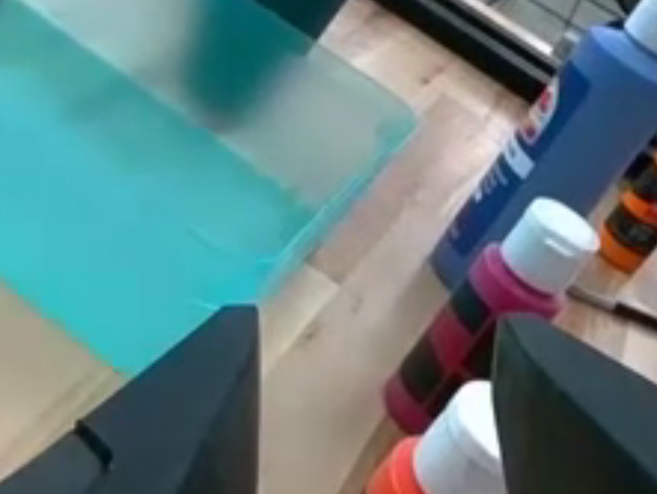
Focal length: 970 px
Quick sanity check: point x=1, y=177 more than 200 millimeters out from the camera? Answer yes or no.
yes
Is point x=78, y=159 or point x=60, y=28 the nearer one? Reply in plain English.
The nearer one is point x=78, y=159.
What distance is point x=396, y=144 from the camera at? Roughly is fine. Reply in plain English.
Close to 426 millimeters.
